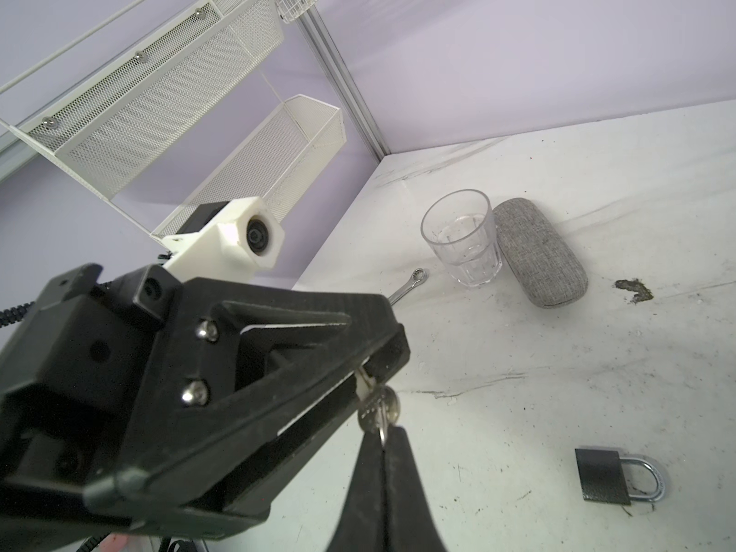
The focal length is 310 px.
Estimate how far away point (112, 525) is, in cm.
8.4
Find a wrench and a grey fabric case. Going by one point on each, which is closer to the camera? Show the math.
Wrench: pixel (419, 277), depth ≈ 45.4 cm
Grey fabric case: pixel (542, 261), depth ≈ 32.6 cm
Comparison: 32.6 < 45.4
Closer to the camera: grey fabric case
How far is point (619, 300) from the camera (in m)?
0.30
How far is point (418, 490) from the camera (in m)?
0.07
